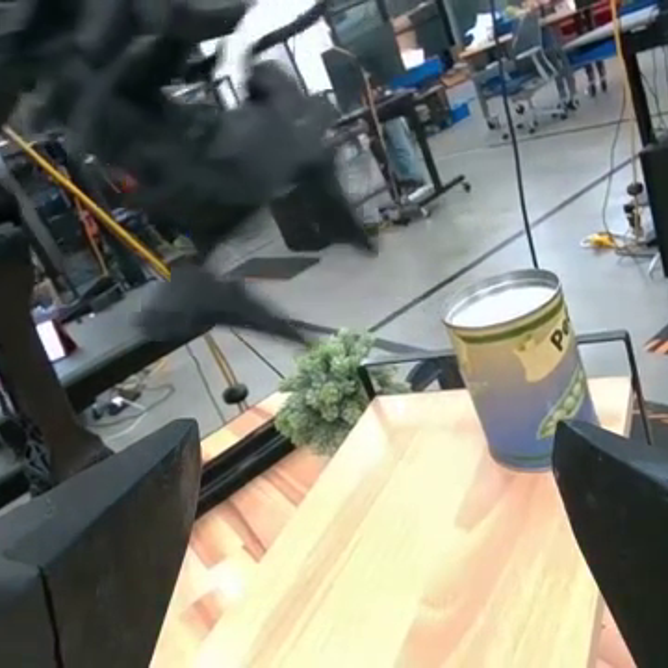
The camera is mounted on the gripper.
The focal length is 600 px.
Q: Is the fingertip distance to the can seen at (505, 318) shorter than 3.5 inches?
A: no
